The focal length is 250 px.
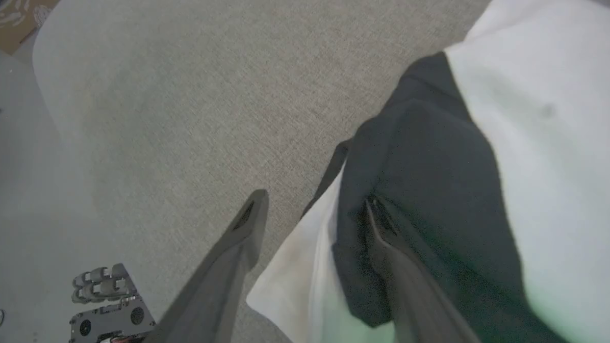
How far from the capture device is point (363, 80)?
6.13 inches

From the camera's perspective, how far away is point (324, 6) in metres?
0.184

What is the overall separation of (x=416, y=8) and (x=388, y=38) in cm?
2.9

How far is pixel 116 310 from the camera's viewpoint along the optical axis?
422 mm

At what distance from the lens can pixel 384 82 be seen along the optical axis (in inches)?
5.99

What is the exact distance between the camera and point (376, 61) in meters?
0.157

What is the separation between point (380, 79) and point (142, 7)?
274 millimetres

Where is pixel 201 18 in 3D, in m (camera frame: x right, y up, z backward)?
(-0.095, 0.141, -0.227)

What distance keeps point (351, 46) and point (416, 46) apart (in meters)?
0.040

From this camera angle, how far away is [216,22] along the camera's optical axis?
0.717ft

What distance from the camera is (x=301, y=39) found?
0.592 feet

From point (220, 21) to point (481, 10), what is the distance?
7.75 inches

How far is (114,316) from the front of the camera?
16.53 inches

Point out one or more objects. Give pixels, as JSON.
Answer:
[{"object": "black sleeve", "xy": [426, 170]}]

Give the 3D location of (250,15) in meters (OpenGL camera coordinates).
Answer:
(-0.045, 0.130, -0.207)
